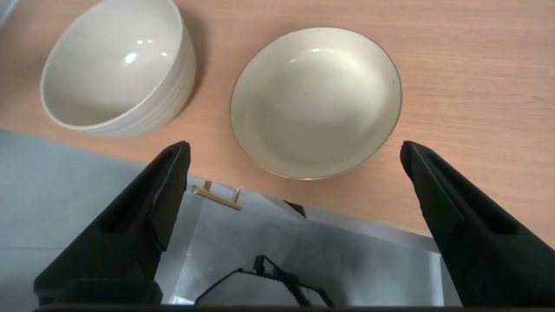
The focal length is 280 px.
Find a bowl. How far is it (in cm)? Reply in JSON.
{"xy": [315, 108], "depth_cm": 27.9}
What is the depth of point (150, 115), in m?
0.265
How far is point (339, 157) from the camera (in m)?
0.253
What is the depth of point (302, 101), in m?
0.286
